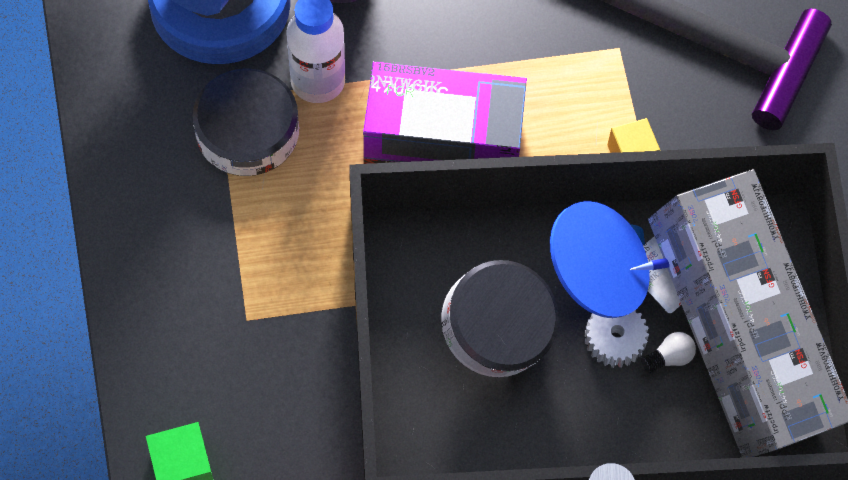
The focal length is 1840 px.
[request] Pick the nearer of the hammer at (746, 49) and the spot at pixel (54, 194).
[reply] hammer at (746, 49)
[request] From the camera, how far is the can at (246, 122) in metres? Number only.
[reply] 1.48
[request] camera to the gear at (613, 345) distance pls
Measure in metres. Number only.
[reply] 1.43
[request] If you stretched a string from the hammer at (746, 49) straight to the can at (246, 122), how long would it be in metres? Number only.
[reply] 0.42
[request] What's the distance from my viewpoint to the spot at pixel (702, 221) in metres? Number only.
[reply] 1.36
